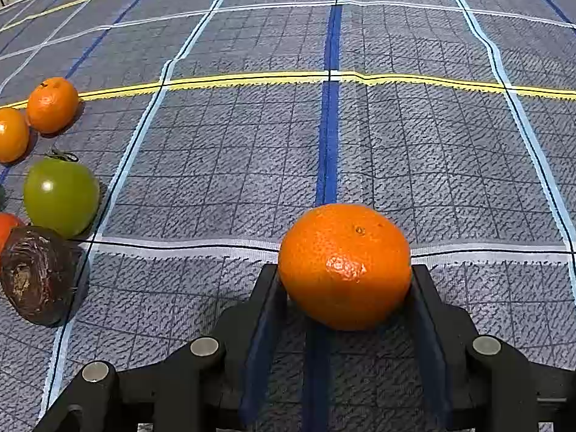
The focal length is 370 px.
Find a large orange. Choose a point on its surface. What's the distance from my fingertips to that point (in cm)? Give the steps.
Where the fingertips would meet: at (346, 281), depth ≈ 12.9 cm
Large orange: at (344, 258), depth ≈ 10.0 cm
Ahead = object depth − fingertip depth = 10.0 − 12.9 = -2.9 cm
Right of the fingertips ≈ -0.1 cm
Down from the fingertips ≈ -1.5 cm
Total distance = √(ahead² + right² + down²) = √((-2.9)² + (-0.1)² + (-1.5)²) = 3.3 cm
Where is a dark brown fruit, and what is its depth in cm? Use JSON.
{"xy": [35, 255], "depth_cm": 10.2}
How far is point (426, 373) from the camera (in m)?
0.080
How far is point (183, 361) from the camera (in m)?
0.068
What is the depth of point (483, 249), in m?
0.134
